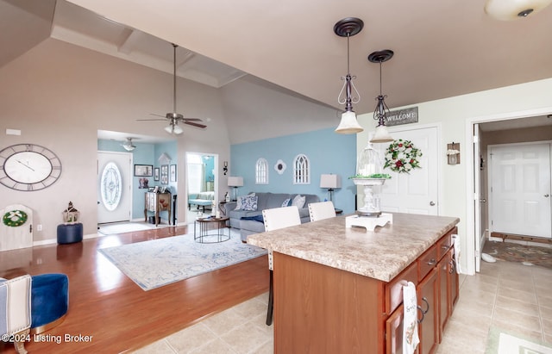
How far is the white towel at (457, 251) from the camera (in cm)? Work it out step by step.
Endpoints: (455, 234), (457, 273)
Physical span ≈ 34.9 cm
Apparent span = sqrt((457 - 455)^2 + (273 - 234)^2) = 39 px
Focal length ≈ 240 px
Distance from the camera = focal length * physical span / apparent span = 240 * 34.9 / 39 = 214.8 cm
